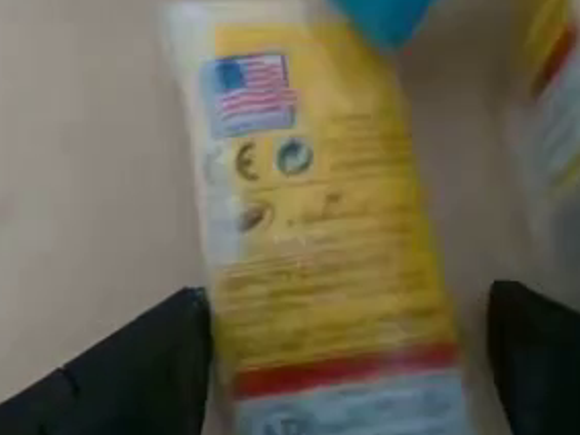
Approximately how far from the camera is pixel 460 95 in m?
0.11

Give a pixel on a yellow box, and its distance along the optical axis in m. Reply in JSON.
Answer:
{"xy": [330, 319], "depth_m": 0.100}

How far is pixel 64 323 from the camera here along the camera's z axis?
105 mm

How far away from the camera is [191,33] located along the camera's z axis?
109 millimetres

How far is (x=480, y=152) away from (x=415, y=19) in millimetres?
25

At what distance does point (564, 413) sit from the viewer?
8.3cm

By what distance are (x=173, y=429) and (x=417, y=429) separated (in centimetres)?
3.7

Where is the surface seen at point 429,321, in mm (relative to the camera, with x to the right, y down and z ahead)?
(21, 16, 101)

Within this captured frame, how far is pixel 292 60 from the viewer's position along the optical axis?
106 millimetres

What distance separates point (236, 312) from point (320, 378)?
0.02 meters

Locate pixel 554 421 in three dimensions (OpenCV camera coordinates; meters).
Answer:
(0.034, 0.026, 0.086)

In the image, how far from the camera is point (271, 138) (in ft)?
0.34

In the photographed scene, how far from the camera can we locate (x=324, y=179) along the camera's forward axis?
0.10m

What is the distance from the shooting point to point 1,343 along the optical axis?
104 millimetres
